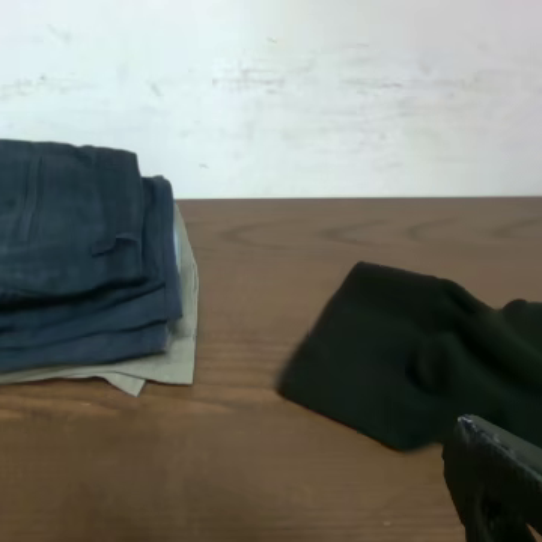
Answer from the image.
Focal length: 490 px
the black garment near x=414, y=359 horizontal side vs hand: Right.
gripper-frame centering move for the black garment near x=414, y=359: 14.4 cm right, 14.1 cm down.
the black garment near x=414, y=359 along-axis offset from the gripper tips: 21.9 cm.
